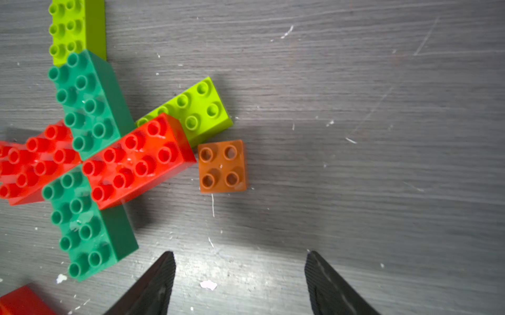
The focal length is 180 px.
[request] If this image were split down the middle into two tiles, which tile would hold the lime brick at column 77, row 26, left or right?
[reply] Left.
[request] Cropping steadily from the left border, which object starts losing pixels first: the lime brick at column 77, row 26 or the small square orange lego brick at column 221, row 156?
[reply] The lime brick.
